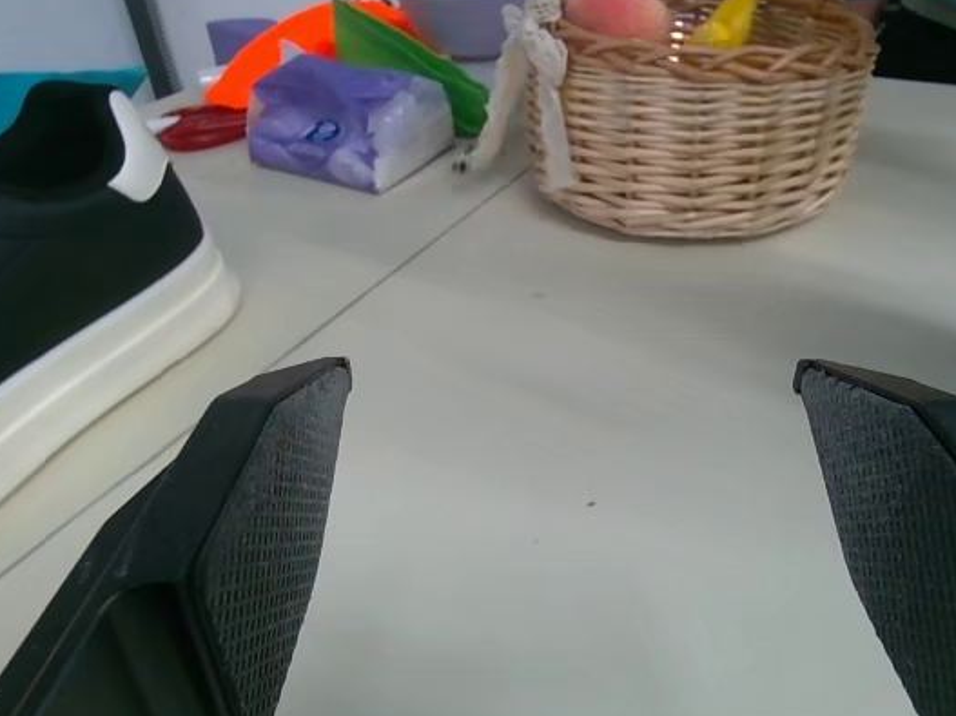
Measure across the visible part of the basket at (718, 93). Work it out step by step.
Actual span ~ 19.1 cm
Edges: (524, 47), (858, 126)
Span in the image = sqrt((858 - 524)**2 + (126 - 47)**2) = 343 px
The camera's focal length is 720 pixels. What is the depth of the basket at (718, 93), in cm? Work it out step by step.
Depth = focal length * actual span / span in the image = 720 * 19.1 / 343 = 40.1 cm
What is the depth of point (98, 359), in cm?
29.1
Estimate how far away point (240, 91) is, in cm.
60.1
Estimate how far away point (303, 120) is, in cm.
49.8
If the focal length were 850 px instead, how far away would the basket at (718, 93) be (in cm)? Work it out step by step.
Depth = focal length * actual span / span in the image = 850 * 19.1 / 343 = 47.3 cm
